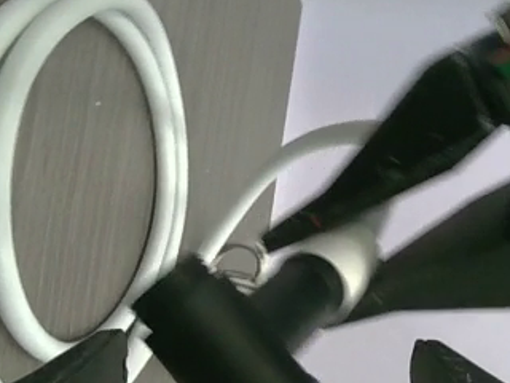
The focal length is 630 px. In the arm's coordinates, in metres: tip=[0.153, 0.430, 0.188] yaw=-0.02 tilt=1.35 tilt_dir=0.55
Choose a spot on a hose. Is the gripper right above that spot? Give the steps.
Hose: pixel (16, 39)
Going straight down, the gripper lands at: (264, 345)
Error right in the picture ≈ 0.126 m, ignoring height (the point only appears left of the landing spot because of the viewpoint)
Error up in the picture ≈ 0.076 m
Picture right, in the arm's axes = (cos(yaw), sin(yaw)) = (cos(-0.02), sin(-0.02)) = (1.000, -0.020)
Picture up, in the arm's axes = (-sin(yaw), cos(yaw)) = (0.020, 1.000)
Move = error right * picture right + error up * picture up = 0.126 * (1.000, -0.020) + 0.076 * (0.020, 1.000) = (0.128, 0.073) m
Goal = tip + move = (0.153, 0.430) + (0.128, 0.073) = (0.281, 0.503) m
Length of the move = sqrt(0.128^2 + 0.073^2) = 0.147 m
Lined up (within 0.02 m)? 0.147 >= 0.02, so no
